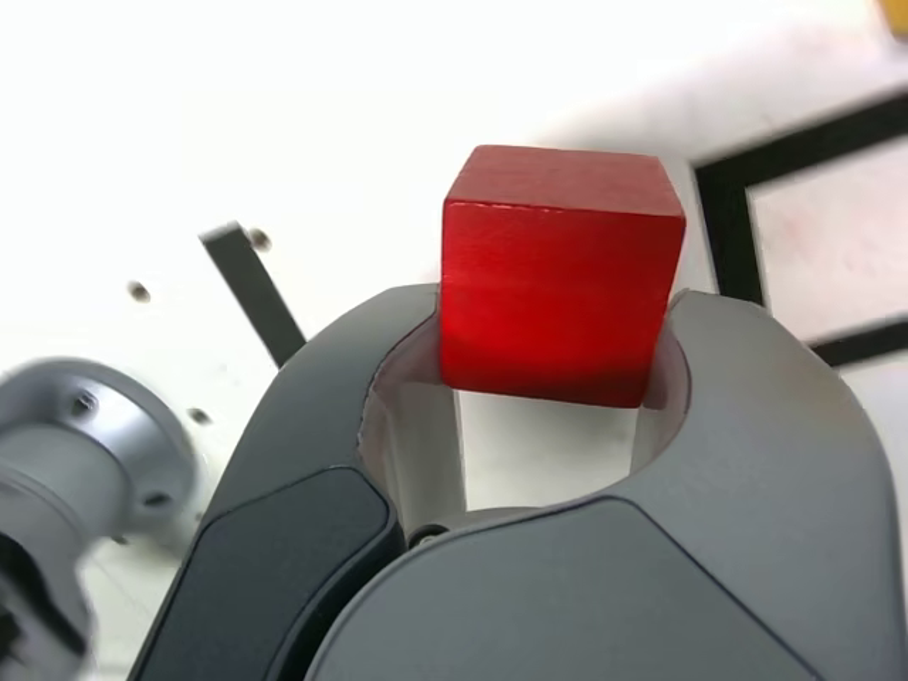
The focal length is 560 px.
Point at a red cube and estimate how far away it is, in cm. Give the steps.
Location: (558, 277)
Endpoints: (442, 262), (672, 285)
Apparent size = sqrt((672 - 442)^2 + (285 - 262)^2) = 231 px
Actual size ≈ 3.9 cm
Depth = focal length * actual size / apparent size = 560 * 3.9 / 231 = 9.5 cm
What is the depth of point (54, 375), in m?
0.253
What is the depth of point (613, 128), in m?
0.197
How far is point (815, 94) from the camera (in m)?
0.187
